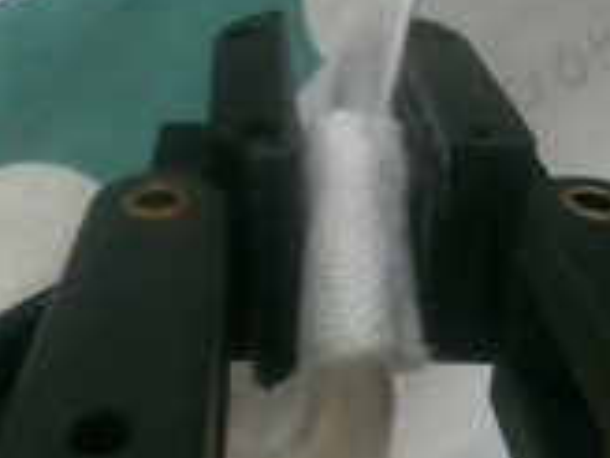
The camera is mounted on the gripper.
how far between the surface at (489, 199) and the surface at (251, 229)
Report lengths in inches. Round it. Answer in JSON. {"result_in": 1}
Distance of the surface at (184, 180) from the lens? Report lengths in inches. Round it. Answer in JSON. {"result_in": 3}
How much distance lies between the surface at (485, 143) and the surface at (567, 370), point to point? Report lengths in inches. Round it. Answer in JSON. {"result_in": 1}
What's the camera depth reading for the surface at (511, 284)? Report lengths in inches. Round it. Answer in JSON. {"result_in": 3}
